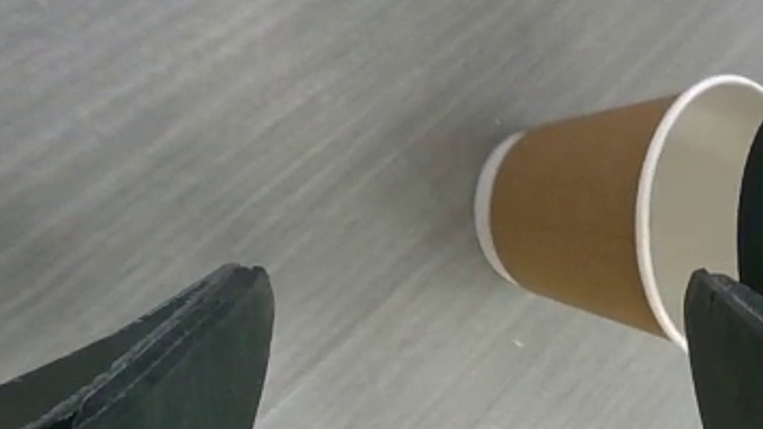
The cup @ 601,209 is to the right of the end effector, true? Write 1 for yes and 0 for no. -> 1
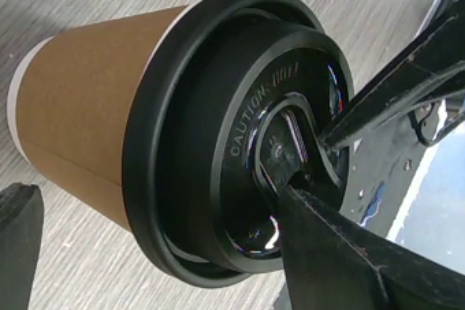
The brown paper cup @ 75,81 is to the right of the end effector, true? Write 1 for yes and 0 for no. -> 0
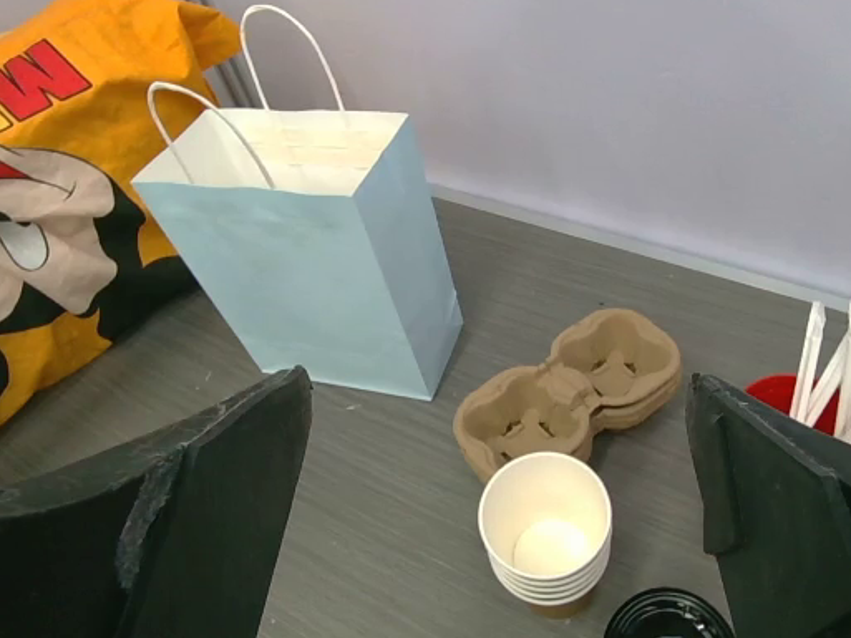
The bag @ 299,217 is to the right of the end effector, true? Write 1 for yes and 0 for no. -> 0
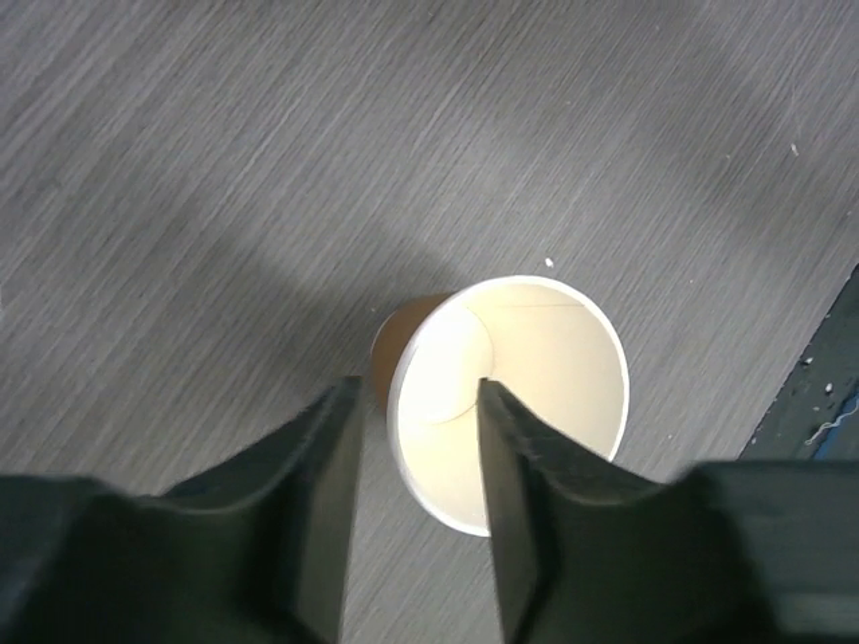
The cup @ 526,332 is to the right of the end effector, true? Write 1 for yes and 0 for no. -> 1
